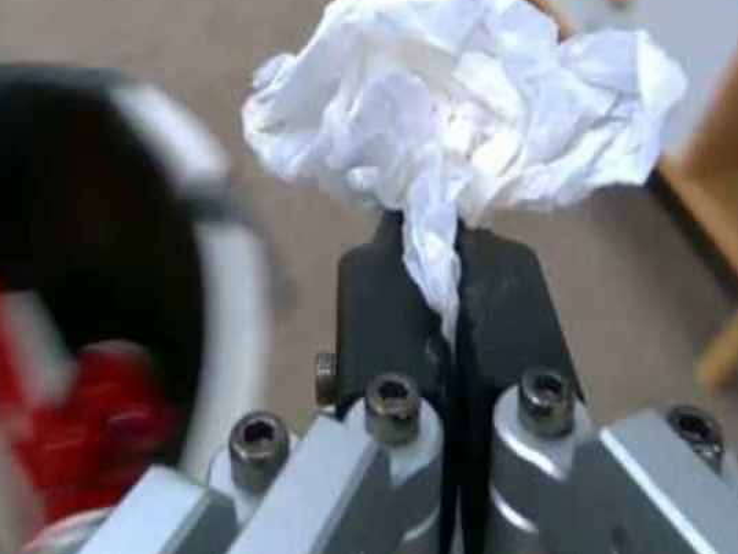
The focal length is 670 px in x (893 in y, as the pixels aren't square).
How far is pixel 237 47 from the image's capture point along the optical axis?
1.041 m

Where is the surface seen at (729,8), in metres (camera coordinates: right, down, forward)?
(0.434, -0.243, 0.792)

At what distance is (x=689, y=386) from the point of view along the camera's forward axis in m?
0.910

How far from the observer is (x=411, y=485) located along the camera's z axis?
88 mm

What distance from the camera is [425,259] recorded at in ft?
0.356

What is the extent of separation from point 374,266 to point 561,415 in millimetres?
38

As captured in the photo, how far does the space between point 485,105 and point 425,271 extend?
0.023 m

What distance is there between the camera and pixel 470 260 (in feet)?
0.366

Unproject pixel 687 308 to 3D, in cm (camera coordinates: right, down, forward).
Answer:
(47.8, 3.5, 100.4)

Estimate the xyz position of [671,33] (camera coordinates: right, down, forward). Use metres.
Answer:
(0.396, -0.239, 0.862)

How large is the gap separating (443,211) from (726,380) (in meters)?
0.950

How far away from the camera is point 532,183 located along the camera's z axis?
0.364ft

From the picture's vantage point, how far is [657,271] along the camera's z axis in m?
1.032

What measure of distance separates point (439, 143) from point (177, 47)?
96.8 centimetres

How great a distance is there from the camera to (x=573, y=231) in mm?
1027

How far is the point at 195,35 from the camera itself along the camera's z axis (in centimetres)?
102.4
